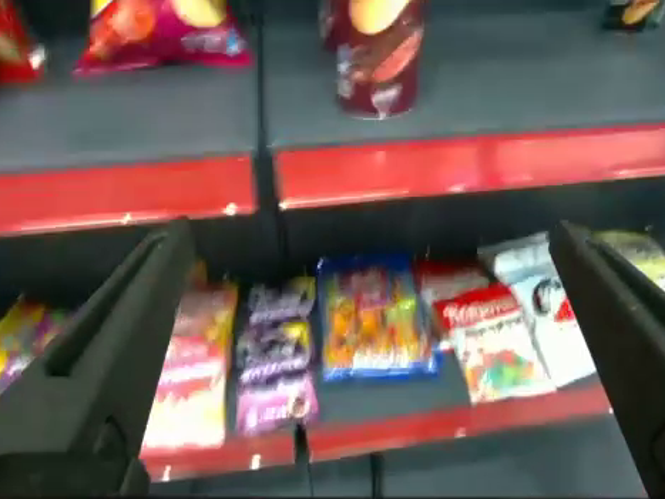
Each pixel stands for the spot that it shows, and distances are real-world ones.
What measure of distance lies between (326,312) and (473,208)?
1.012ft

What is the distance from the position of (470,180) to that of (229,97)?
0.217 metres

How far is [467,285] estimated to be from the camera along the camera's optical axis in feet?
2.457

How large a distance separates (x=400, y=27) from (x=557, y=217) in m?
0.628

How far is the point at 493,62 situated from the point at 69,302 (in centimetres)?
73.5

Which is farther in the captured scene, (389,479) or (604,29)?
(389,479)

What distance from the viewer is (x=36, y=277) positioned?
759mm

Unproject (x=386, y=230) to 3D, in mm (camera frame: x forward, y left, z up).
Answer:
(788, -95, 32)

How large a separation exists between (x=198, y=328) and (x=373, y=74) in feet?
1.569

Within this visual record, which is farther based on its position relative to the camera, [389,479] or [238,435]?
[389,479]

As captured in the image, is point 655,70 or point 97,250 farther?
point 97,250

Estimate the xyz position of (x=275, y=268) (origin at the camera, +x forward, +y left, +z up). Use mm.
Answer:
(804, 94, -34)

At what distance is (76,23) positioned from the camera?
0.530 meters

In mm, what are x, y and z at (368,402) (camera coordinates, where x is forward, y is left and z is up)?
(626, -51, -208)

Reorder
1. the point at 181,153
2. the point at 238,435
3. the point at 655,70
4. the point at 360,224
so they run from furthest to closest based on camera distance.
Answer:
the point at 360,224
the point at 238,435
the point at 655,70
the point at 181,153

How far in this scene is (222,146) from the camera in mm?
333

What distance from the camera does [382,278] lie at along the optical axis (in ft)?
2.467

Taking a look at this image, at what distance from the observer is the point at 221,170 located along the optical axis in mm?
329

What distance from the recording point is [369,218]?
0.767 meters

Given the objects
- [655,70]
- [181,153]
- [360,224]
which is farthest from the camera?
[360,224]

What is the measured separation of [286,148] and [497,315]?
478mm

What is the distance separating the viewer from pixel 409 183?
34.5 cm

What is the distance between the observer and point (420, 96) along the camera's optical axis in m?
0.390
